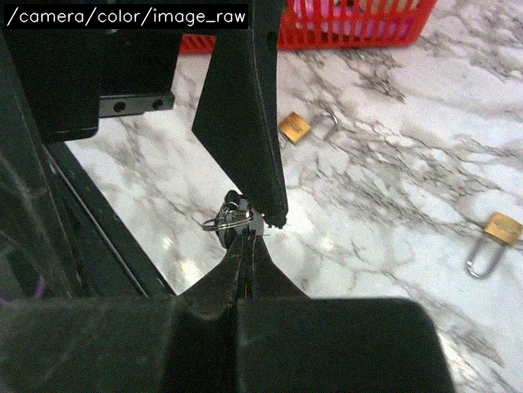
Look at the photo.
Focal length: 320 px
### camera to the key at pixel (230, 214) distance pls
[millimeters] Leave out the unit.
155

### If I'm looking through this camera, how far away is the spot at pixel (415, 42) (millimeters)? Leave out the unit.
436

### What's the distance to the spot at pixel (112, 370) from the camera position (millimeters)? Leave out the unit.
30

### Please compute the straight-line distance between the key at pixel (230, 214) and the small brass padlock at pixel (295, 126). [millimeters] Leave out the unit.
290

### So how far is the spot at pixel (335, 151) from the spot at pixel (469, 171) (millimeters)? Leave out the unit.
156

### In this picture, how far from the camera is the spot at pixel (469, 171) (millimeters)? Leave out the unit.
368

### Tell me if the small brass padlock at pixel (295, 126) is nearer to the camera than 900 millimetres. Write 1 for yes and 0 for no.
1

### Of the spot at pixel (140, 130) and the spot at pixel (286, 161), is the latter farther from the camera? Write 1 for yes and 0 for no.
0

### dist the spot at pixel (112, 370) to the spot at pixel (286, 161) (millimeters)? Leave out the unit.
397

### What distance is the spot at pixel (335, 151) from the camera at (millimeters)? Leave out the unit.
409

